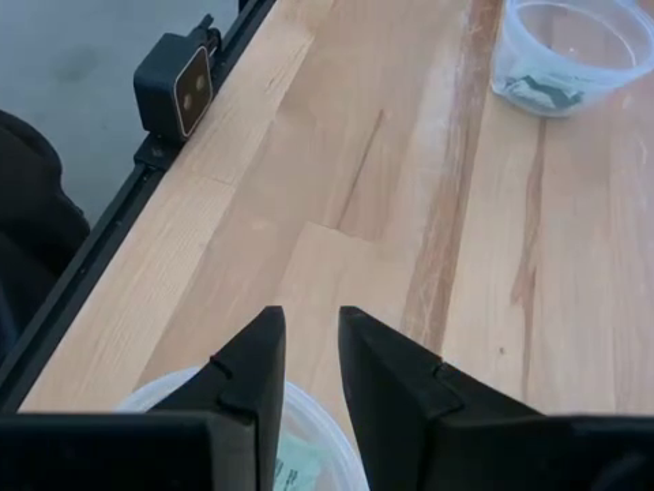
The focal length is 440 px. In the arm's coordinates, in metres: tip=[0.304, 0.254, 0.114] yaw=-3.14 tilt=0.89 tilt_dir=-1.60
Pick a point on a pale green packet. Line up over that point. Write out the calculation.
Pale green packet: pixel (299, 456)
Where the gripper would land: (277, 413)
Gap right in the image ≈ 0.008 m
Gap up in the image ≈ -0.020 m
Image right, in the arm's axes = (cos(yaw), sin(yaw)) = (cos(-3.14), sin(-3.14)) = (-1.000, -0.002)
Image up, in the arm's axes = (-sin(yaw), cos(yaw)) = (0.002, -1.000)
Move = gap right × image right + gap up × image up = 0.008 × (-1.000, -0.002) + (-0.020) × (0.002, -1.000) = (-0.008, 0.020) m
Goal = tip + move = (0.304, 0.254) + (-0.008, 0.020) = (0.296, 0.274) m
Length of the move = √((-0.008)² + 0.020²) = 0.022 m
Lined up already (within 0.02 m)? 0.022 ≥ 0.02, so no
